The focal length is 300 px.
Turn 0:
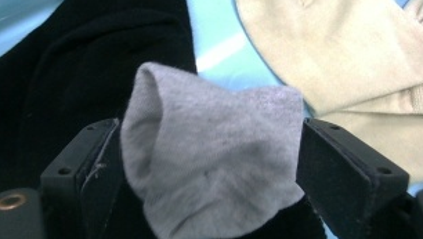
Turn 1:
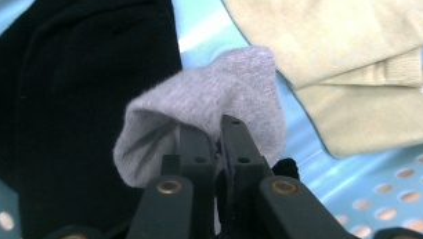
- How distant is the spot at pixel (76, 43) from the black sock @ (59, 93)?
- ~2.5 cm
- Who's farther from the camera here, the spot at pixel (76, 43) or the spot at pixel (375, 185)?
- the spot at pixel (375, 185)
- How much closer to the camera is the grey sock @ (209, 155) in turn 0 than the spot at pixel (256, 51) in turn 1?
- 3.3 cm
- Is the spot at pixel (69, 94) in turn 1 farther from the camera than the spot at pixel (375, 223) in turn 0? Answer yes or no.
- yes
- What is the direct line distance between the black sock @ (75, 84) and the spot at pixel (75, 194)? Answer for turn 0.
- ~8.0 cm
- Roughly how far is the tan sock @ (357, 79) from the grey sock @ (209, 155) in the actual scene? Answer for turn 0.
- ~10.1 cm
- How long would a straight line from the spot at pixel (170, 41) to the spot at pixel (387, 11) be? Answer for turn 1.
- ~12.1 cm
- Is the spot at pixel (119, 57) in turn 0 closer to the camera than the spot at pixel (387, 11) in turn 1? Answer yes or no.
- yes
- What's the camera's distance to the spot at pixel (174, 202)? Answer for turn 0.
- ~12.0 cm
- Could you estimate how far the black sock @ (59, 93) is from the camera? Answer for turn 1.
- ~13.8 cm
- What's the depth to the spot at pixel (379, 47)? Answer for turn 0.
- ~17.0 cm
